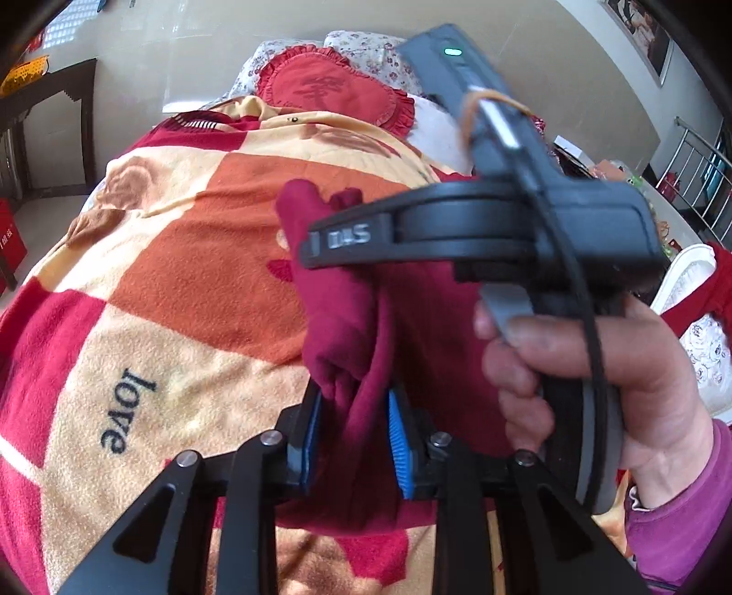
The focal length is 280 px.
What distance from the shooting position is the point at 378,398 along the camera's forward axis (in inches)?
3.91

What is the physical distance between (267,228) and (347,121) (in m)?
0.306

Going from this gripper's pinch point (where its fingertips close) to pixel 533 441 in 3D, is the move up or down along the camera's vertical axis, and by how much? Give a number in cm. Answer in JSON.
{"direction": "down", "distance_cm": 1.8}

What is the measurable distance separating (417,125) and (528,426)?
2.631 ft

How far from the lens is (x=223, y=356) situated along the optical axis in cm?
17.1

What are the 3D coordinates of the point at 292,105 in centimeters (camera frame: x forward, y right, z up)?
(55.3, -15.3, 52.3)

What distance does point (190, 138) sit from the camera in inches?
10.76

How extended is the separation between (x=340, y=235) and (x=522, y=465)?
0.091m

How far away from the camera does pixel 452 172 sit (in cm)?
55.8

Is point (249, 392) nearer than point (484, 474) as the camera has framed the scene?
No

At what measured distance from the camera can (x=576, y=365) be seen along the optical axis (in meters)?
0.067

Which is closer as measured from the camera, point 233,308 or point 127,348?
point 127,348

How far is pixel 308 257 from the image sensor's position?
0.102 m

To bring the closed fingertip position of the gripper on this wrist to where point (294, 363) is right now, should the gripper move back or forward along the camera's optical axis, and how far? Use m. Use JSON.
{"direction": "forward", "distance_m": 0.058}

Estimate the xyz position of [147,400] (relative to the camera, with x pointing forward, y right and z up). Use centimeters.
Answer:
(12.9, -12.4, -5.2)

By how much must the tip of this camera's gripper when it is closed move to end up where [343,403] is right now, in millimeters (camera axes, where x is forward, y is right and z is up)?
(-30, -3, 1)

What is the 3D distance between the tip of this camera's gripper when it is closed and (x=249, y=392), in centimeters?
7.7

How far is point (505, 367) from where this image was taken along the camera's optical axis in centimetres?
9.4

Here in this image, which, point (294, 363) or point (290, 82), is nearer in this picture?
point (294, 363)

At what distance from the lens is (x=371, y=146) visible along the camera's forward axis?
360mm

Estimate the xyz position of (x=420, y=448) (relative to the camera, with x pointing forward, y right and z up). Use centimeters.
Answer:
(7.2, 1.9, -3.9)

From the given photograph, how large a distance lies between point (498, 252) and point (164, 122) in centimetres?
51.2

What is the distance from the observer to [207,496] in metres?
0.059

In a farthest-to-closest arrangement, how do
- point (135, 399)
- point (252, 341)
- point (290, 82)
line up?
1. point (290, 82)
2. point (252, 341)
3. point (135, 399)

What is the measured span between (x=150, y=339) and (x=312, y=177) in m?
0.230

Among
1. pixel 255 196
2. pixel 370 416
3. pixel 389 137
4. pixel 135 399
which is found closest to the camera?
pixel 370 416

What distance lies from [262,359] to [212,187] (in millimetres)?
188
